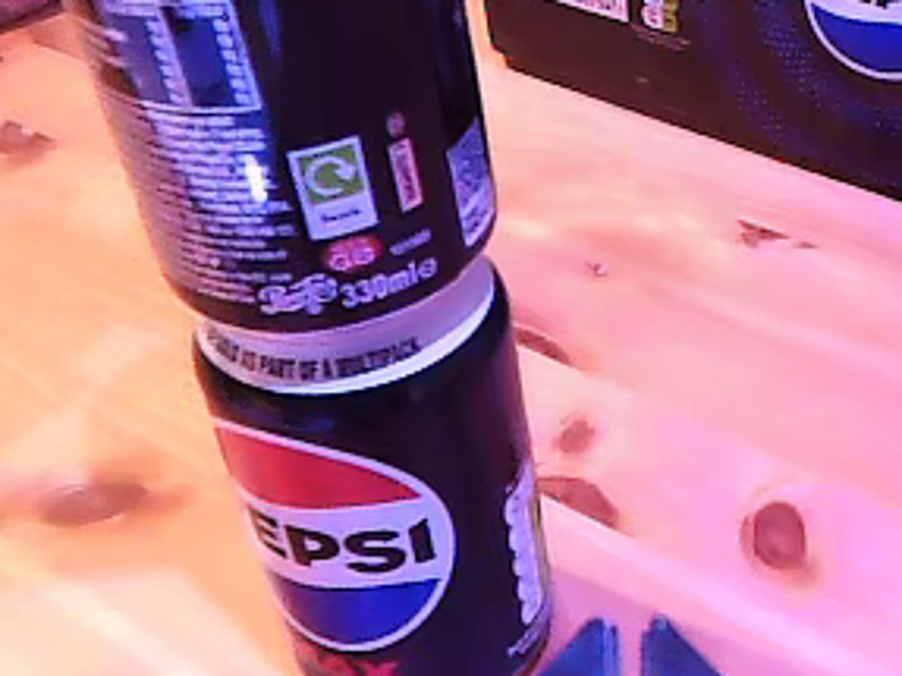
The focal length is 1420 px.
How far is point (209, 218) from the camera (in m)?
0.239
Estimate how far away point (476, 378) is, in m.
0.280
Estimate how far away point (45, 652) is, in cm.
35.6
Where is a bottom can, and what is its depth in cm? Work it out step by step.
Position in the image: (385, 485)
Edges: (254, 537), (533, 474)
Size in pixels = sqrt((533 - 254)^2 + (537 - 474)^2) = 286 px
True size: about 6.0 cm
Depth = focal length * true size / size in pixels = 1420 * 6.0 / 286 = 29.8 cm
